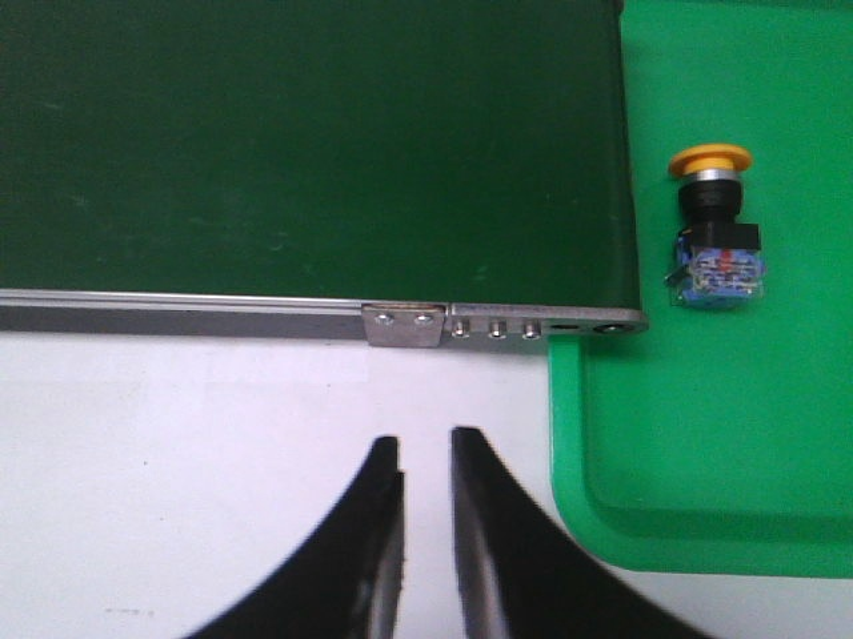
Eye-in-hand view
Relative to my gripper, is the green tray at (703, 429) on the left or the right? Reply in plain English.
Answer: Hmm, right.
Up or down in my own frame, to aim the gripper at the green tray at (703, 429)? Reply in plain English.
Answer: The gripper should go down.
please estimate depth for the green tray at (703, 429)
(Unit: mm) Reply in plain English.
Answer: Close to 310 millimeters.
